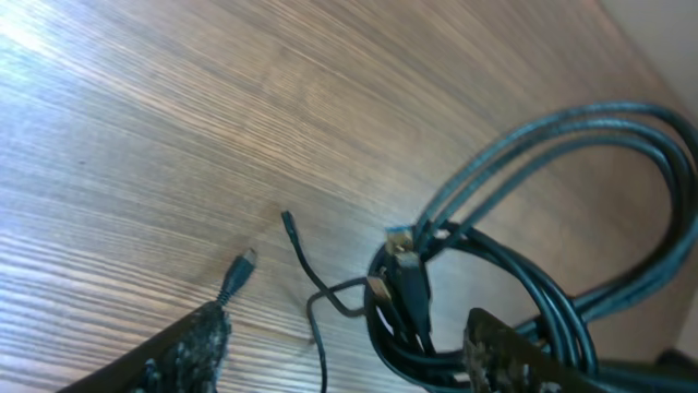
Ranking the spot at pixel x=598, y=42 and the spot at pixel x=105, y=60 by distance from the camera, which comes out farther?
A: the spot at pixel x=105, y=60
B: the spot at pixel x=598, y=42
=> B
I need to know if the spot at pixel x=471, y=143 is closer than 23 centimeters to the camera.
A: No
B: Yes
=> A
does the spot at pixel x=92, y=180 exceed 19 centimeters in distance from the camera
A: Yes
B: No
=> A
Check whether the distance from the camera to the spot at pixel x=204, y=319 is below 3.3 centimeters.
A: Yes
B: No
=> B
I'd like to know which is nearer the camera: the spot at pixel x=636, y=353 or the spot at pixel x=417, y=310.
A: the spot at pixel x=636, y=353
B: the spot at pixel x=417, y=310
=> B
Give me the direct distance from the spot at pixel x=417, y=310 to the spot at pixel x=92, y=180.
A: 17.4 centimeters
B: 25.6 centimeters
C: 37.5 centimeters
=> B
